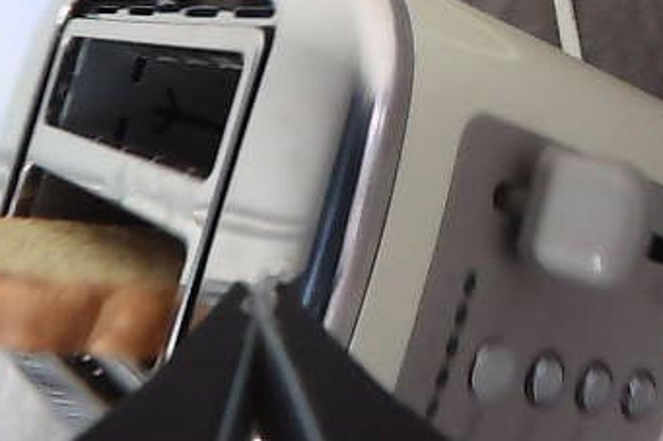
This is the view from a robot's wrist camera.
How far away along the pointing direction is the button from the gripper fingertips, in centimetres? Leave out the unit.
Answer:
7.4
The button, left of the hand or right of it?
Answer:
right
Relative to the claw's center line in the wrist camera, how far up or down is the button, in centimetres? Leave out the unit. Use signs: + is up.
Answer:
-7.0
